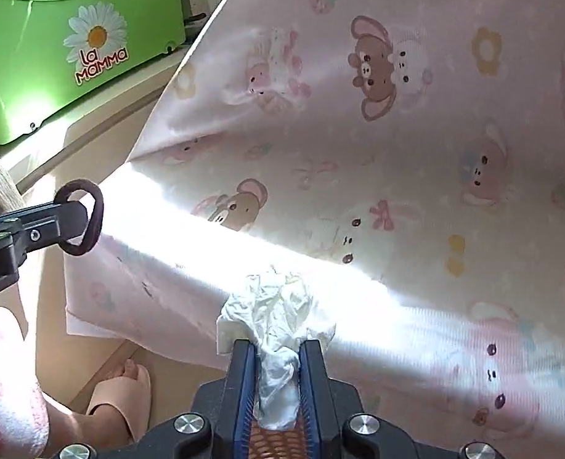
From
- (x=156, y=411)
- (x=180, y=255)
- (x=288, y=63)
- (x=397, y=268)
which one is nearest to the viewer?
(x=397, y=268)

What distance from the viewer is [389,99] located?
0.974ft

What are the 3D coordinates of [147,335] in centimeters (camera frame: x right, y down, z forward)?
(-12.8, 9.9, 33.2)

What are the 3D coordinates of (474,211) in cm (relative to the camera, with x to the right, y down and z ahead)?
(13.6, -1.4, 24.5)

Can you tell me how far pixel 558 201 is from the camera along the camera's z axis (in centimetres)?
24.2

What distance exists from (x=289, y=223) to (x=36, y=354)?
0.475m

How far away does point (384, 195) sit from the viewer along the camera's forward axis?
268 millimetres

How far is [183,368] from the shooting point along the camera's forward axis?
25.39 inches

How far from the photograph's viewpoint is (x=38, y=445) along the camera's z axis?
0.305m

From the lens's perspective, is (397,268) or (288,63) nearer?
(397,268)

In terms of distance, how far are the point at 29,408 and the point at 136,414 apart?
0.876 ft

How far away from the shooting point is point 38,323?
0.462 metres

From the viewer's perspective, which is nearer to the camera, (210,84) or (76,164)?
(210,84)

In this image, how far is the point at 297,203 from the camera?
0.896ft

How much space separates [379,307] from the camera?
0.196 metres

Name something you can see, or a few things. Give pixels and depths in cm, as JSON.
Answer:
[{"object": "crumpled white tissue", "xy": [276, 325], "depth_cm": 12.3}]

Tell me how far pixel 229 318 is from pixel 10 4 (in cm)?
49.7

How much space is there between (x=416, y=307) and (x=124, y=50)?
566 mm
